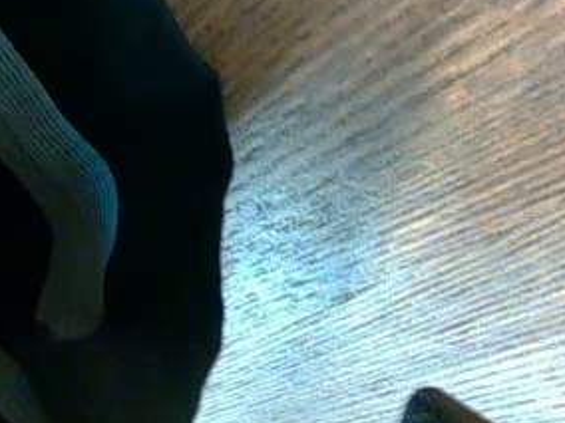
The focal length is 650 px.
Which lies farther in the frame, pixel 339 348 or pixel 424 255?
pixel 339 348

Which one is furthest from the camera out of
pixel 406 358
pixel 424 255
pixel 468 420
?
pixel 406 358

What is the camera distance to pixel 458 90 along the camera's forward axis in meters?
0.088

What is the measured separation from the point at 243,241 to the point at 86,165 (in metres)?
0.034

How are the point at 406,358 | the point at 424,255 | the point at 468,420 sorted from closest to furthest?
the point at 468,420 → the point at 424,255 → the point at 406,358

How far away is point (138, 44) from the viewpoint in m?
0.087

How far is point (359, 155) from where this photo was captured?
99 mm

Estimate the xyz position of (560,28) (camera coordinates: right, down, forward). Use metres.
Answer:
(0.032, -0.021, 0.079)

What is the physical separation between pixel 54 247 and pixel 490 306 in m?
0.073

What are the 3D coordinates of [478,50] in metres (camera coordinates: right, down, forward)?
(0.024, -0.020, 0.083)

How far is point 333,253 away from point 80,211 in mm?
44

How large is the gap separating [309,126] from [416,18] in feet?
0.075

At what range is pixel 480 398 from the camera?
0.436ft

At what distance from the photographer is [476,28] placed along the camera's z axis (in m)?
0.081

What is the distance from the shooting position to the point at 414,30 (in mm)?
83

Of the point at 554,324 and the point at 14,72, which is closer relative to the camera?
the point at 14,72

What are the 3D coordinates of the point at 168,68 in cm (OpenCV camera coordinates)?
(-1.6, -2.0, 9.0)

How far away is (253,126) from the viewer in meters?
0.100

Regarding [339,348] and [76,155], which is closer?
[76,155]

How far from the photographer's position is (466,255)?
0.353 ft

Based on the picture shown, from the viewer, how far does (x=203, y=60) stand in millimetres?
92

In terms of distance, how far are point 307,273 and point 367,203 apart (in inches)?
0.86

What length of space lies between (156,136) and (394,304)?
5.4 centimetres
